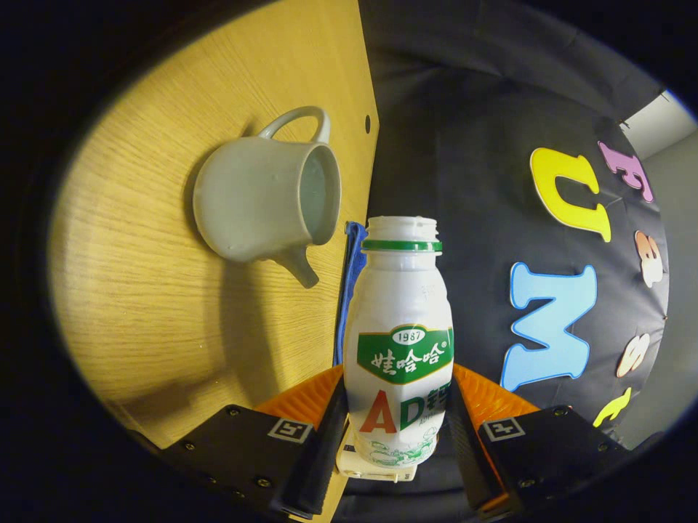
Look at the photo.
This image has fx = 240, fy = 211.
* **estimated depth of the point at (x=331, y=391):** 0.103 meters
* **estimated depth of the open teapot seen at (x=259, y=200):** 0.090 meters
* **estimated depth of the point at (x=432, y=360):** 0.089 meters
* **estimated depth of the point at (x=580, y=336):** 0.335 meters
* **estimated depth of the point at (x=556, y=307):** 0.370 meters
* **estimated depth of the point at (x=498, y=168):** 0.461 meters
